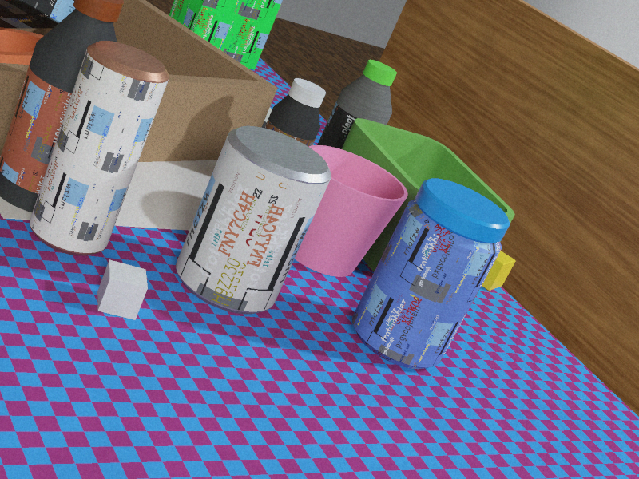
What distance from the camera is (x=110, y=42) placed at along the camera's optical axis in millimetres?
646

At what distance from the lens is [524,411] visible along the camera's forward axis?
2.412 feet

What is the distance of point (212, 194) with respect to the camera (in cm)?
67.0

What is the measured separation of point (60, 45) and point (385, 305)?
0.277 metres

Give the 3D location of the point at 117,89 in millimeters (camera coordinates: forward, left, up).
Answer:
(619, 122, 91)

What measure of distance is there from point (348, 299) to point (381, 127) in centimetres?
22.5

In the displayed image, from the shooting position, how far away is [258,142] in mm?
669

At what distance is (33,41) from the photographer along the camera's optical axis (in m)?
0.872

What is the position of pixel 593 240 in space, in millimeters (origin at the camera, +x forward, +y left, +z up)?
(1174, -316, -1)

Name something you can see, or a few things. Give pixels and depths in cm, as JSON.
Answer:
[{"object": "block", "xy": [122, 290], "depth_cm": 61.8}, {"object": "jar", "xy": [430, 274], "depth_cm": 68.5}]

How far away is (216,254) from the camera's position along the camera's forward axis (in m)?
0.670

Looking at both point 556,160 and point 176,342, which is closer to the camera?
point 176,342

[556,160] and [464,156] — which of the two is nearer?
[556,160]

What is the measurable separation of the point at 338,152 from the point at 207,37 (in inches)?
16.71

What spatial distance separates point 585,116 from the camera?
1203 mm

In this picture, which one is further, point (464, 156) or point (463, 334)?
point (464, 156)

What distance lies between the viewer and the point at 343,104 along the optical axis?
3.206 ft

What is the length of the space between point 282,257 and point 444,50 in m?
0.811
